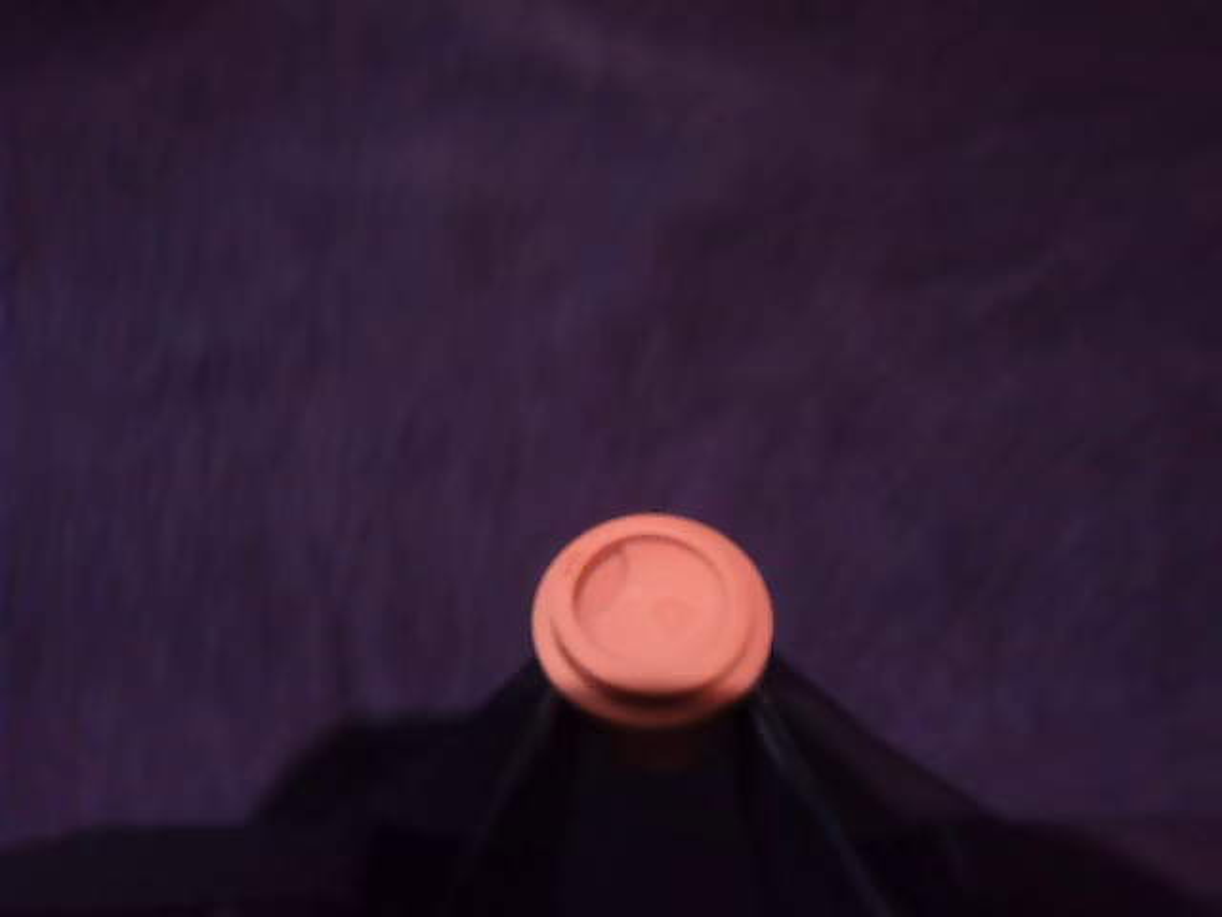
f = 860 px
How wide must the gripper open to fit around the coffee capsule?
around 27 millimeters
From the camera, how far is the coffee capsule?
around 94 millimeters
